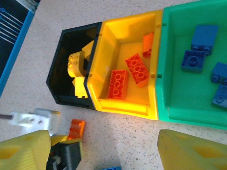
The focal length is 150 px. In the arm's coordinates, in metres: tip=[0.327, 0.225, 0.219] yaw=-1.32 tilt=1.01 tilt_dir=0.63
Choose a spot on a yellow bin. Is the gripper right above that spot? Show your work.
Yellow bin: at (124, 107)
Spot straight below the gripper: (165, 147)
Error right in the picture ~ -0.051 m
Error up in the picture ~ 0.067 m
Picture right, in the arm's axes = (cos(yaw), sin(yaw)) = (cos(-1.32), sin(-1.32)) = (0.248, -0.969)
Picture up, in the arm's axes = (-sin(yaw), cos(yaw)) = (0.969, 0.248)
Move = error right * picture right + error up * picture up = -0.051 * (0.248, -0.969) + 0.067 * (0.969, 0.248) = (0.052, 0.066) m
New position = tip + move = (0.327, 0.225) + (0.052, 0.066) = (0.379, 0.291) m
Length of the move = sqrt(0.052**2 + 0.066**2) = 0.084 m
Lined up (within 0.02 m)? 0.084 >= 0.02, so no
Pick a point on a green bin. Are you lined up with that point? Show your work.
Green bin: at (172, 71)
Spot straight below the gripper: (165, 147)
Error right in the picture ~ 0.035 m
Error up in the picture ~ 0.124 m
Picture right, in the arm's axes = (cos(yaw), sin(yaw)) = (cos(-1.32), sin(-1.32)) = (0.248, -0.969)
Picture up, in the arm's axes = (-sin(yaw), cos(yaw)) = (0.969, 0.248)
Move = error right * picture right + error up * picture up = 0.035 * (0.248, -0.969) + 0.124 * (0.969, 0.248) = (0.129, -0.003) m
New position = tip + move = (0.327, 0.225) + (0.129, -0.003) = (0.456, 0.222) m
Length of the move = sqrt(0.129**2 + (-0.003)**2) = 0.129 m
Lined up (within 0.02 m)? 0.129 >= 0.02, so no
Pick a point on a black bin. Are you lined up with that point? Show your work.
Black bin: at (55, 79)
Spot straight below the gripper: (165, 147)
Error right in the picture ~ -0.209 m
Error up in the picture ~ 0.151 m
Picture right, in the arm's axes = (cos(yaw), sin(yaw)) = (cos(-1.32), sin(-1.32)) = (0.248, -0.969)
Picture up, in the arm's axes = (-sin(yaw), cos(yaw)) = (0.969, 0.248)
Move = error right * picture right + error up * picture up = -0.209 * (0.248, -0.969) + 0.151 * (0.969, 0.248) = (0.094, 0.240) m
New position = tip + move = (0.327, 0.225) + (0.094, 0.240) = (0.421, 0.465) m
Length of the move = sqrt(0.094**2 + 0.240**2) = 0.258 m
Lined up (within 0.02 m)? 0.258 >= 0.02, so no
